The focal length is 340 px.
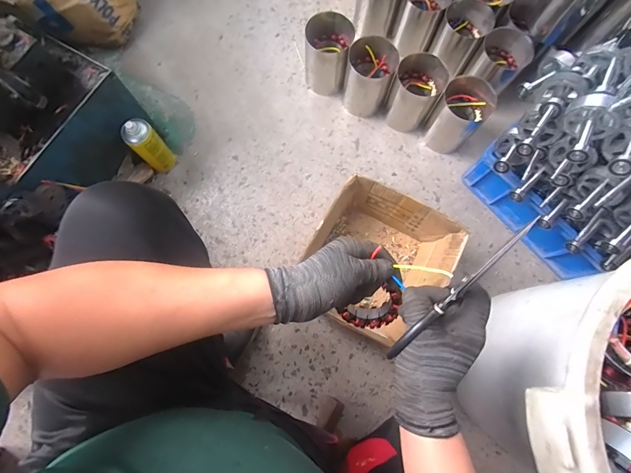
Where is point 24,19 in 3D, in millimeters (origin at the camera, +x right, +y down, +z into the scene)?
(-696, -520, 803)

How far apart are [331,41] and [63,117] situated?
644 millimetres

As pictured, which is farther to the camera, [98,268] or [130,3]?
[130,3]

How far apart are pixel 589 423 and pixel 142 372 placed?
1.545ft

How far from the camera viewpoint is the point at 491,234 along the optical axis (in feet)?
2.850

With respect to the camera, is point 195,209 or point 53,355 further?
point 195,209

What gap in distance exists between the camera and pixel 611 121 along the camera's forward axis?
54.0cm

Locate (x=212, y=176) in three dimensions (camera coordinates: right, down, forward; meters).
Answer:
(-0.267, -0.156, 0.874)

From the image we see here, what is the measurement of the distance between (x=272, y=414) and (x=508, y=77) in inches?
36.36

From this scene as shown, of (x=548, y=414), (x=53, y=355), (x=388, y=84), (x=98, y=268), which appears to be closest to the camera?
(x=53, y=355)

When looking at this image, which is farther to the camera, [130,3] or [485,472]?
[130,3]

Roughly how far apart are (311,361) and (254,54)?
85.2 centimetres

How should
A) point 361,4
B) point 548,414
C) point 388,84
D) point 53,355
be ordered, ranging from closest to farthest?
point 53,355 < point 548,414 < point 388,84 < point 361,4

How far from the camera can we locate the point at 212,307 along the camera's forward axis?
0.324 meters

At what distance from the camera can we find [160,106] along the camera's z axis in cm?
90.5

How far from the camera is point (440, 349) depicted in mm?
327

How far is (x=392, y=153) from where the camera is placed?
2.978 feet

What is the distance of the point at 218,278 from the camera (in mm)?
340

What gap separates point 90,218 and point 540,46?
1.047 metres

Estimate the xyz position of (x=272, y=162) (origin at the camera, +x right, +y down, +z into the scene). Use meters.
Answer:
(-0.115, -0.198, 0.891)

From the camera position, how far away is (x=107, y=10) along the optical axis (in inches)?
34.24

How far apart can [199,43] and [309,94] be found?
0.344 meters

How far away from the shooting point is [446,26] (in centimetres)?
85.0
